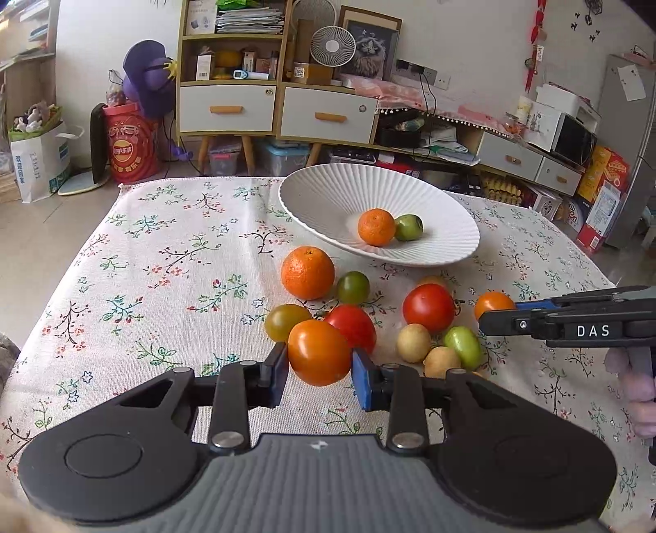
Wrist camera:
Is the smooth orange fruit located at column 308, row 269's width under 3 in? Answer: yep
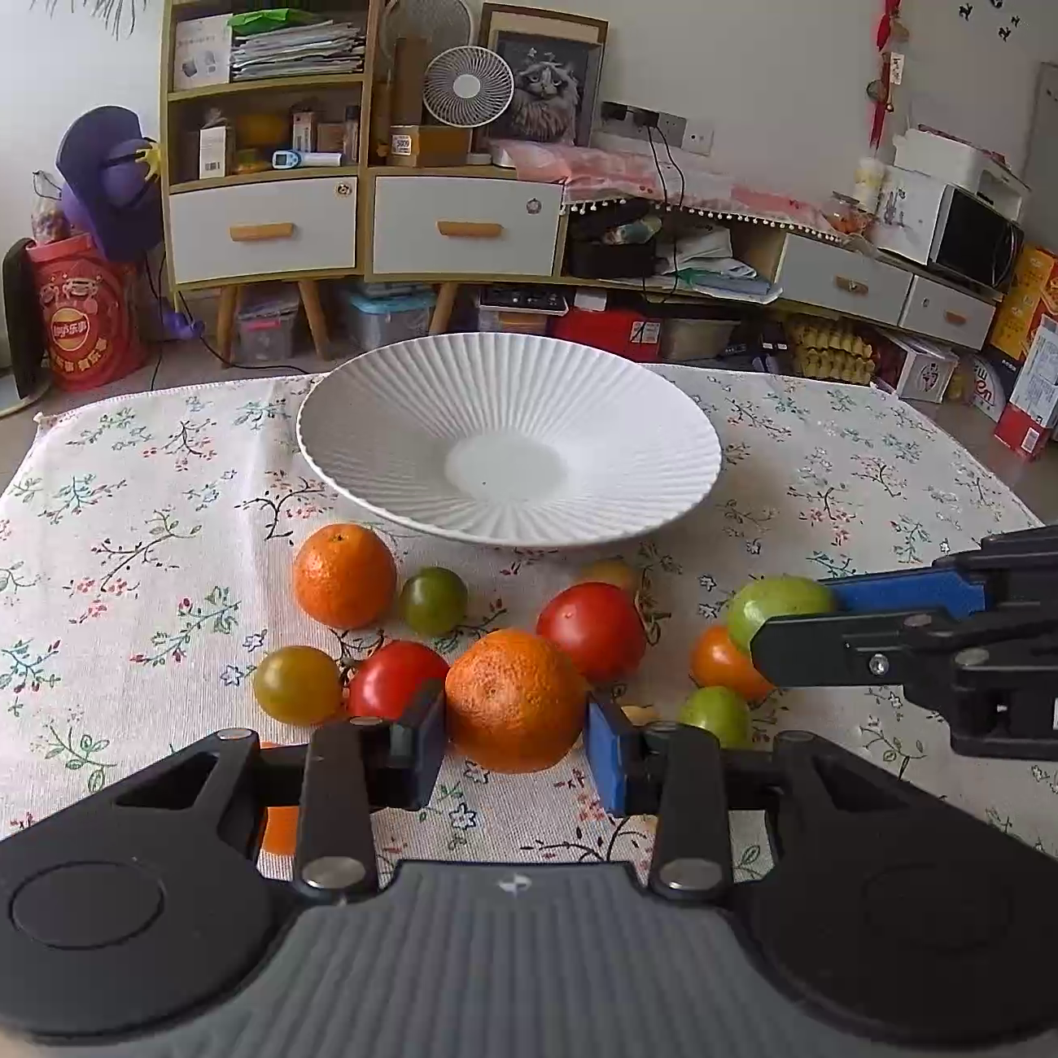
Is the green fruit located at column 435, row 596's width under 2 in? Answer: yep
